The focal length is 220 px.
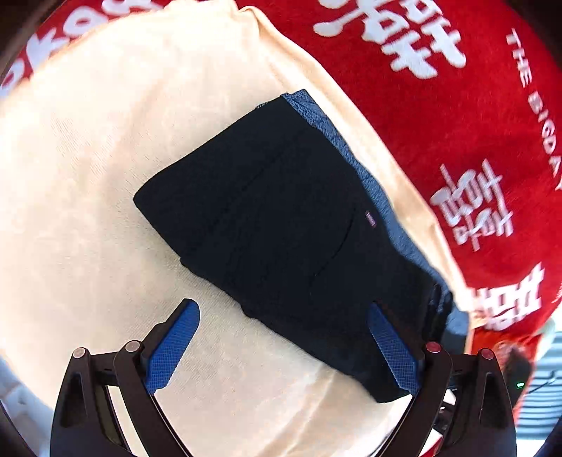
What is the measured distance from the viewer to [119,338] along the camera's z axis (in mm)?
151

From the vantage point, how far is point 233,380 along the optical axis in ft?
0.654

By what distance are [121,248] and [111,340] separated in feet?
0.311

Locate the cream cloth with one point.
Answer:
(88, 176)

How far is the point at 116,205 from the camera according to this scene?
0.532 ft

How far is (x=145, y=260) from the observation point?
0.576ft

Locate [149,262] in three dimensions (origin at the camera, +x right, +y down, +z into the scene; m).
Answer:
(-0.126, 0.022, 0.177)

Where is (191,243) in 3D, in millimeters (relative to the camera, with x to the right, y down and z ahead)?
(-74, 4, 167)

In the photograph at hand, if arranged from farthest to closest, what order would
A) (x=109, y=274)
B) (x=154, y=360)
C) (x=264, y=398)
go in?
(x=264, y=398), (x=109, y=274), (x=154, y=360)

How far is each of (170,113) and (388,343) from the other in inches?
11.70

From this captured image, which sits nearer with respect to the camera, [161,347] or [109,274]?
[161,347]

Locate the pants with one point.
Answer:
[281, 229]

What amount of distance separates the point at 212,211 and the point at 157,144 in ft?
0.360

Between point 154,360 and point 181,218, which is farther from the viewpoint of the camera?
point 181,218

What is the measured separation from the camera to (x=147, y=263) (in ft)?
0.579

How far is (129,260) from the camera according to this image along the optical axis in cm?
16.6

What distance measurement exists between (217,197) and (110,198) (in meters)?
0.113

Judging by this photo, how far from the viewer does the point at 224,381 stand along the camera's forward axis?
195 millimetres

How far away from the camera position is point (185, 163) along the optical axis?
178mm
